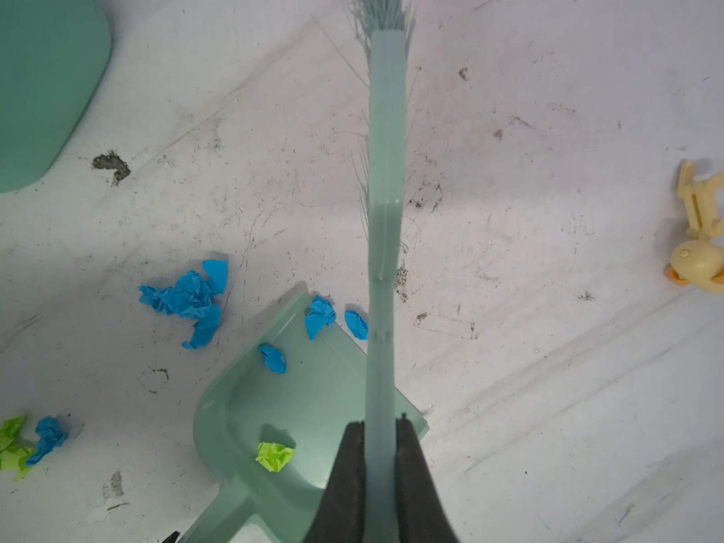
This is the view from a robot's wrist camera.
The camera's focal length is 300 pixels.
Operator: Please report the distance between the lens and point 204,412. (in meters)
Robot: 0.26 m.
Operator: is point 101,117 nearer to camera compared to point 700,258
Robot: No.
Operator: quick q: point 232,59 under 0.5 m from the cam?
Robot: Yes.
